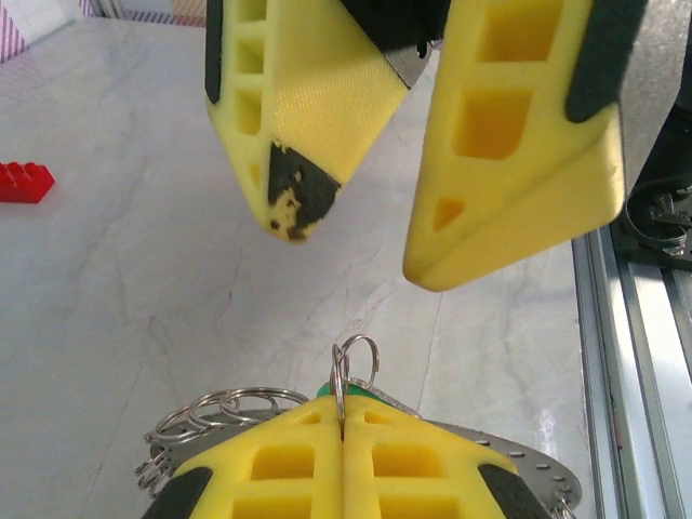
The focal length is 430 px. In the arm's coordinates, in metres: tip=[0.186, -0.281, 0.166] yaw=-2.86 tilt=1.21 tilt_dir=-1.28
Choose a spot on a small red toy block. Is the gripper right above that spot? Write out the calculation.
Small red toy block: at (25, 184)
Where the gripper would land: (343, 421)
Error right in the picture ≈ -0.277 m
Error up in the picture ≈ 0.261 m
Picture right, in the arm's axes = (cos(yaw), sin(yaw)) = (cos(-2.86), sin(-2.86)) = (-0.961, -0.278)
Picture up, in the arm's axes = (-sin(yaw), cos(yaw)) = (0.278, -0.961)
Move = error right · picture right + error up · picture up = -0.277 · (-0.961, -0.278) + 0.261 · (0.278, -0.961) = (0.339, -0.174) m
New position = tip + move = (0.186, -0.281) + (0.339, -0.174) = (0.525, -0.455) m
Length of the move = √(0.339² + (-0.174)²) = 0.381 m
Lined up (within 0.02 m)? 0.381 ≥ 0.02, so no
